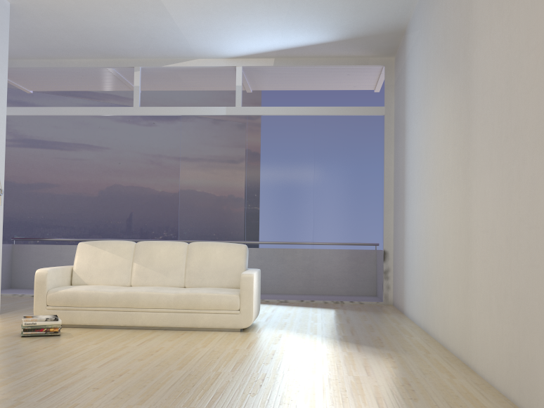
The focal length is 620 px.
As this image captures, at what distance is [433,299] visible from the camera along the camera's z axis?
576 centimetres

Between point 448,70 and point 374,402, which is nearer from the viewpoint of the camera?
point 374,402

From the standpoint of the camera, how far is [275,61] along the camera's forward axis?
364 inches

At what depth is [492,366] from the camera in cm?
378

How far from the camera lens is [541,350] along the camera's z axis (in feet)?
9.70

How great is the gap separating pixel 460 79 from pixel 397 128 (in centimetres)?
386

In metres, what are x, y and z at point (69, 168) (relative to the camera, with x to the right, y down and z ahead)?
(-4.43, -0.78, 13.69)

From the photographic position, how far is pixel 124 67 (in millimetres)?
9425

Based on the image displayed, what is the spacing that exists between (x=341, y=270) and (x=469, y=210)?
15.3 ft

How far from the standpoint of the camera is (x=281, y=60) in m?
9.24

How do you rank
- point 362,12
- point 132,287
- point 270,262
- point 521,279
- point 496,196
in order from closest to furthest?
point 521,279
point 496,196
point 132,287
point 362,12
point 270,262

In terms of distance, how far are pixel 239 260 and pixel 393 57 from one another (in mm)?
4290

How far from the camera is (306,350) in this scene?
4930 mm

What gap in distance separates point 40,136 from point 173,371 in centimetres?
1053

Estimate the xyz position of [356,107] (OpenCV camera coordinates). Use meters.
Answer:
(1.23, -1.40, 9.12)

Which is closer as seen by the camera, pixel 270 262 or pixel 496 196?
pixel 496 196

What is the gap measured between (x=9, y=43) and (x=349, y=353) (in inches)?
265

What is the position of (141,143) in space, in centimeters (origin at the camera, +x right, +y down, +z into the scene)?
(-307, -142, 1470)

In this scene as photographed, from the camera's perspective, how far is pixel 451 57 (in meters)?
5.13

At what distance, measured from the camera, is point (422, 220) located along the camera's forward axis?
6.45m

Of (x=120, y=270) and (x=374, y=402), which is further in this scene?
(x=120, y=270)

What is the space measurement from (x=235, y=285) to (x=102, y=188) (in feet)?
27.7

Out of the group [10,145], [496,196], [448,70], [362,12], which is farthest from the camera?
[10,145]
